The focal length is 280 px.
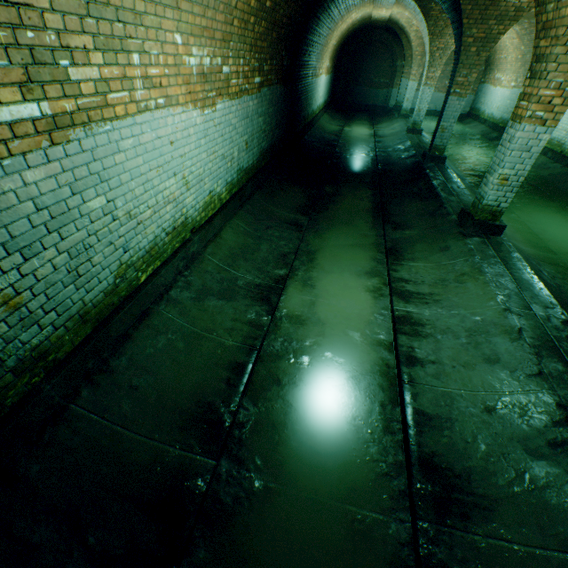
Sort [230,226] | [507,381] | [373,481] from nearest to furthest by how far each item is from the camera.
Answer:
[373,481]
[507,381]
[230,226]

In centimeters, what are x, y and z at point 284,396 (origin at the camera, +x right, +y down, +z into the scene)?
(0, 122, 308)

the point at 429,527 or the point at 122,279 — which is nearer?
the point at 429,527

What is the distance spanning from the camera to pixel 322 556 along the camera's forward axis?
6.89ft

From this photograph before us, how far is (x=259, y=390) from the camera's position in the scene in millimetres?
3113

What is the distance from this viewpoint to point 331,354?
3.55m

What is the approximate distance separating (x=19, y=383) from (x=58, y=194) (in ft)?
4.77

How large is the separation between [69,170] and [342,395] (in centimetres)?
325

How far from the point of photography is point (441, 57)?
37.1 ft

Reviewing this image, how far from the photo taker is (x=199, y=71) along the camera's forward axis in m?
3.61

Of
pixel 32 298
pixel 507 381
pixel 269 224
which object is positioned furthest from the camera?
pixel 269 224

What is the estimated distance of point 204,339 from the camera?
339 centimetres

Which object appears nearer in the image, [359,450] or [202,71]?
[359,450]

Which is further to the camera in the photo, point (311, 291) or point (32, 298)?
point (311, 291)

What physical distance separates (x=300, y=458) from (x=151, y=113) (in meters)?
3.71

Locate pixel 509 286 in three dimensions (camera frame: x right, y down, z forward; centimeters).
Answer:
(326, 3, 409)

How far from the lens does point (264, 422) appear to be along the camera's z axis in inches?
112

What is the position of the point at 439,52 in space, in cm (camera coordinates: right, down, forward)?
(615, -913, 1121)

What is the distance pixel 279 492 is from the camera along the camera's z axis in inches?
94.3

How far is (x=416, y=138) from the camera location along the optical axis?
1249 centimetres

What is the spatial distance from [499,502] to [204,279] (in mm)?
3808

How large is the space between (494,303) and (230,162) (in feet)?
15.6

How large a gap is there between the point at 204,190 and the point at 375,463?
13.6 feet
